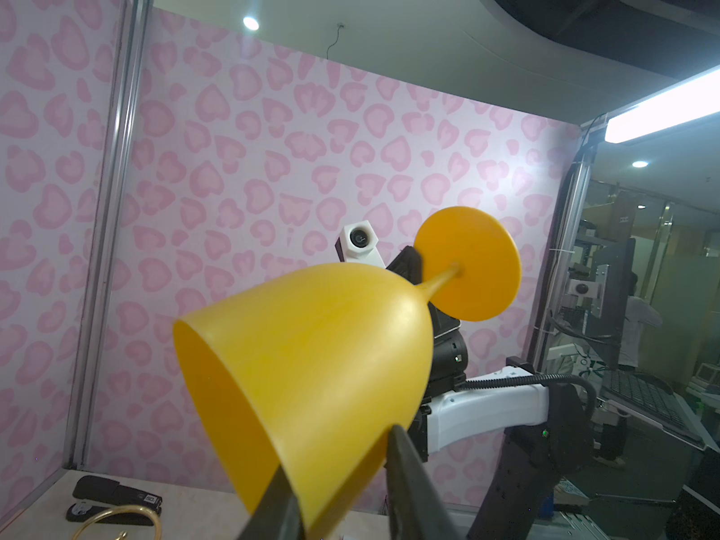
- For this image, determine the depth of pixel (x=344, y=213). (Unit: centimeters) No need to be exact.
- approx. 71 cm
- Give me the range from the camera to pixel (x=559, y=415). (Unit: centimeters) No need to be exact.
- approx. 37 cm
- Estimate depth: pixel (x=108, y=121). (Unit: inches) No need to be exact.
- approx. 23 in
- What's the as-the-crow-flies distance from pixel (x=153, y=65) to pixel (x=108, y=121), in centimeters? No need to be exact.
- approx. 15 cm
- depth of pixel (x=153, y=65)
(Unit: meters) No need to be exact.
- approx. 0.62 m
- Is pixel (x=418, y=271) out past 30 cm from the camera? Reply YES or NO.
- NO
